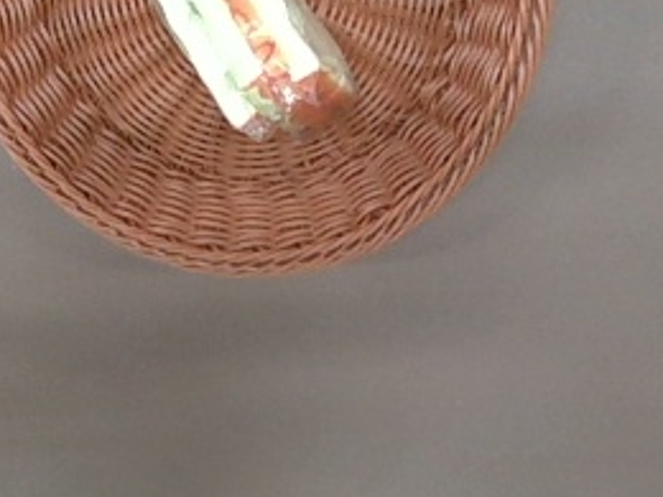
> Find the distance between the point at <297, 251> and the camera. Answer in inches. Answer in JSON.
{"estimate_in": 21}
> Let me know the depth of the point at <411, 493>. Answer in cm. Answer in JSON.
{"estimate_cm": 64}
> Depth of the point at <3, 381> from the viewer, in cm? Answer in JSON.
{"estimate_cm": 61}
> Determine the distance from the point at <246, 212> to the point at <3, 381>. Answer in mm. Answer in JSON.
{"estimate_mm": 200}
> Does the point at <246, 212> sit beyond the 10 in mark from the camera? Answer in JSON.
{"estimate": true}
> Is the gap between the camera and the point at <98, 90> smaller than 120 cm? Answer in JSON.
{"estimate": true}
